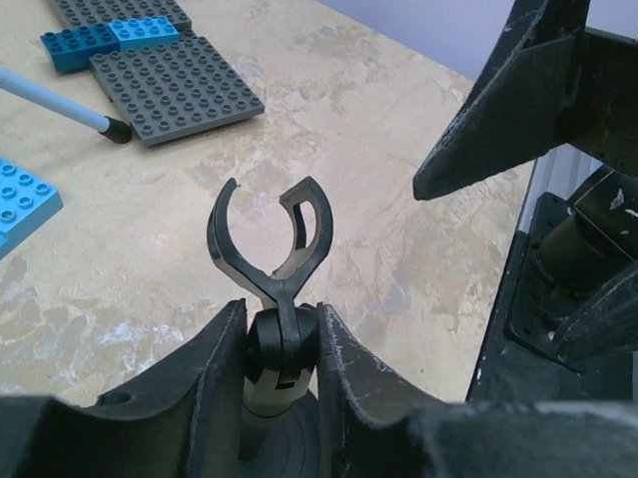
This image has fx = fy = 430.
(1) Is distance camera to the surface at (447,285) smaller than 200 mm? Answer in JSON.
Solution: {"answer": false}
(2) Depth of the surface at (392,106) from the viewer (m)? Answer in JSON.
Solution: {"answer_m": 0.520}
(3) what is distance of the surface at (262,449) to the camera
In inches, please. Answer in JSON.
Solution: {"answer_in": 10.2}
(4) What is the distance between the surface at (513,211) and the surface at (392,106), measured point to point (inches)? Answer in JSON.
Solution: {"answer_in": 7.3}
